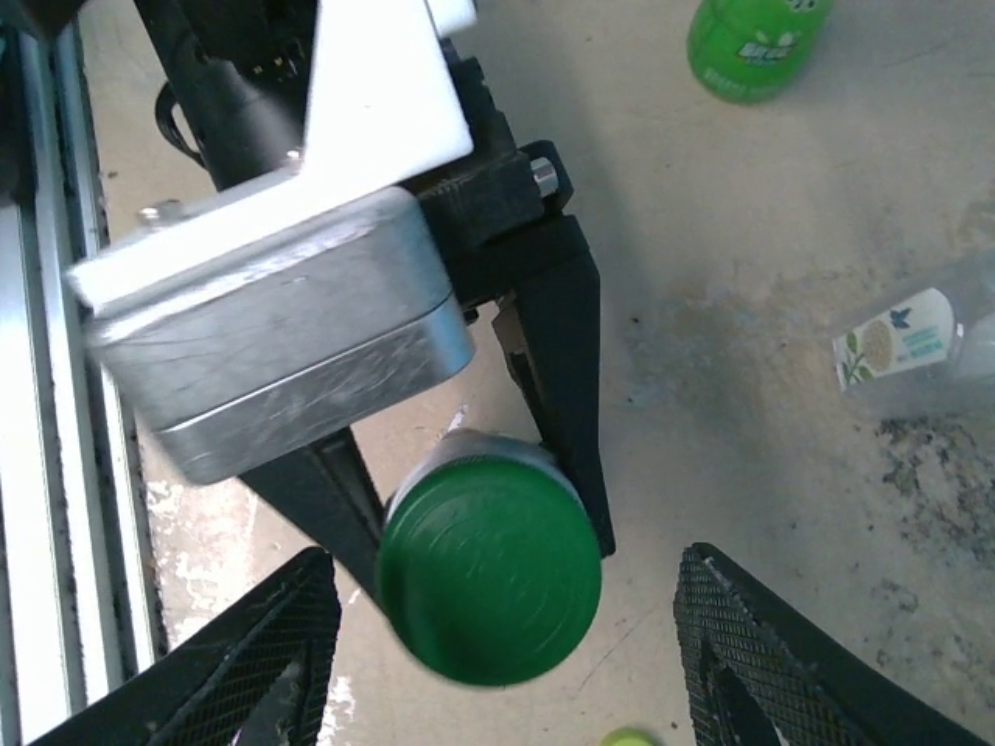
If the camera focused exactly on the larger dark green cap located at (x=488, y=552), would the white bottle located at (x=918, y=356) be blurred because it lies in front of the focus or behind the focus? Behind the focus.
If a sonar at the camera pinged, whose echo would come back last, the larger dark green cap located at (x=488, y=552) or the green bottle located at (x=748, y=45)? The green bottle.
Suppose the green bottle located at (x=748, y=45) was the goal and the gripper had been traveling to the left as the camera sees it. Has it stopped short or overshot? Overshot.
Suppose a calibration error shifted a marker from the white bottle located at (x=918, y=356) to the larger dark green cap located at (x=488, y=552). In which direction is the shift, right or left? Left.
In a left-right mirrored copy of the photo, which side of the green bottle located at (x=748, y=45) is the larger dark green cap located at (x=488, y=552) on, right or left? Right.
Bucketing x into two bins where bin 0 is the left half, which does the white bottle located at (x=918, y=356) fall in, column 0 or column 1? Column 1.
